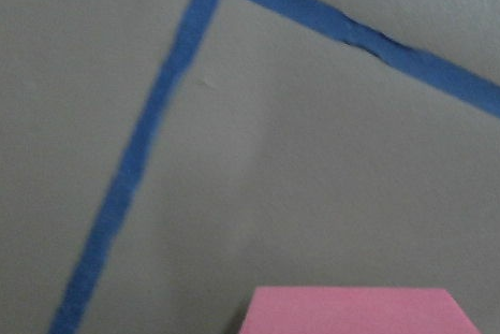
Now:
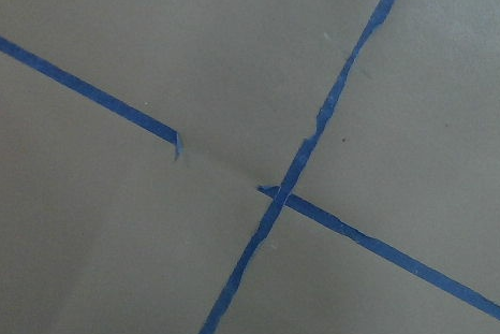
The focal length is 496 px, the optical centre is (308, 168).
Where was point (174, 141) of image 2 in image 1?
out of view
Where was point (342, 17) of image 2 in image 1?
out of view
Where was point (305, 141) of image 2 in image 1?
out of view
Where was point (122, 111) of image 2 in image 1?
out of view
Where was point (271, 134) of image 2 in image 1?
out of view
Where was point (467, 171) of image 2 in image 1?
out of view
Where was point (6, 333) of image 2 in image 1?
out of view
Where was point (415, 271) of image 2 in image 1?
out of view
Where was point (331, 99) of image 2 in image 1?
out of view
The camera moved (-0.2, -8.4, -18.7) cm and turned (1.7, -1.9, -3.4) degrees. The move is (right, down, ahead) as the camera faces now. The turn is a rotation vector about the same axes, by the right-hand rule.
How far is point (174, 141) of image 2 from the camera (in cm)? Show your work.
Match in image 1: out of view, so can't triangulate
Depth by eye ~ 36.8 cm
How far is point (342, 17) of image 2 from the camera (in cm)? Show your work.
Match in image 1: out of view, so can't triangulate
Depth by eye ~ 35.7 cm
